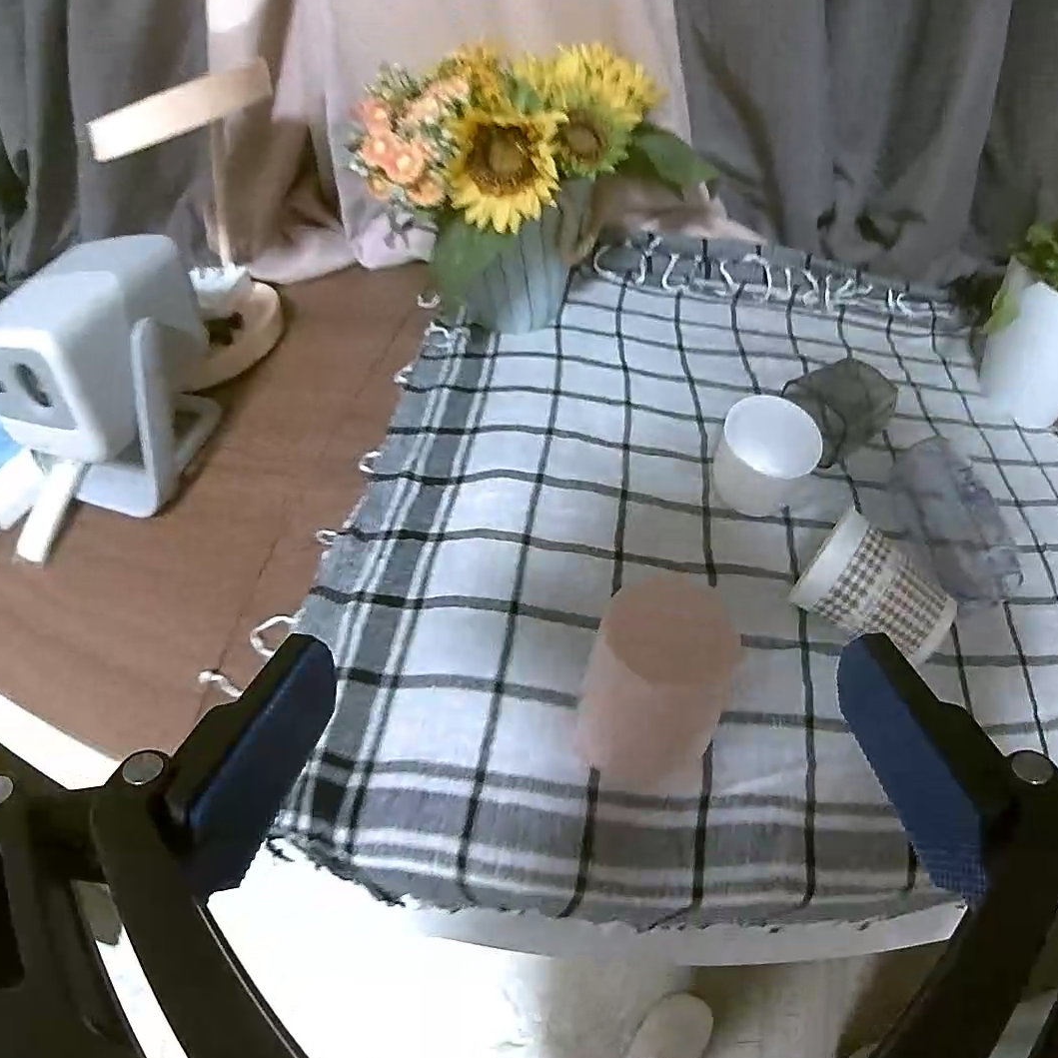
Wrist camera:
If your eyes travel up the frame, which of the tan cup at column 668, row 649 or the white cup at column 768, row 451 is the final one they meet? the white cup
If this photo were flipped left to right, would the houndstooth paper cup at column 862, row 581 appear to the right or left of the tan cup at column 668, row 649? left
